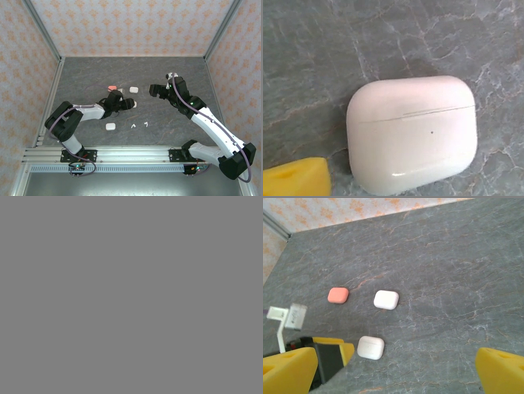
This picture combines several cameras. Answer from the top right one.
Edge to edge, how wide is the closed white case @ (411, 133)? 5.7 cm
